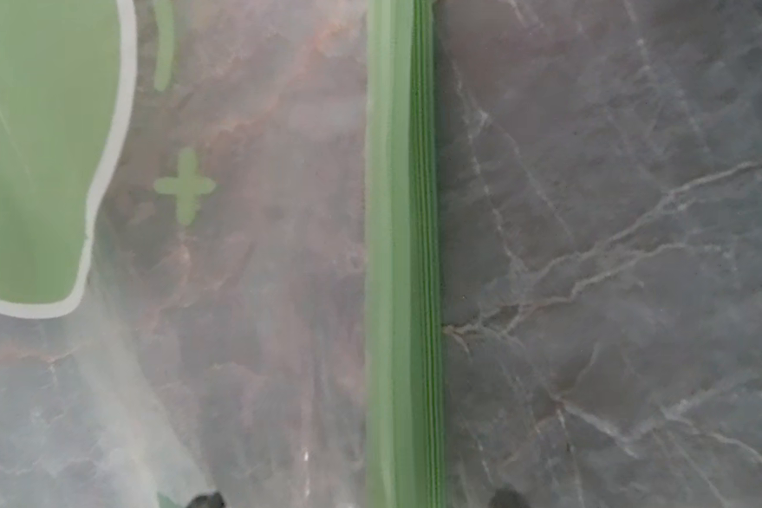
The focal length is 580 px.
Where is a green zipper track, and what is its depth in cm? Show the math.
Pixel: (403, 245)
Edges: (368, 266), (438, 265)
Span in pixels = √((438 - 368)² + (266 - 265)²) = 70 px
Real span ≈ 1.4 cm
Depth = focal length · real span / span in pixels = 580 · 1.4 / 70 = 11.6 cm
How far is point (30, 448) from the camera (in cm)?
15.4
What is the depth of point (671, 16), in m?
0.107
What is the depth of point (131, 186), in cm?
14.4
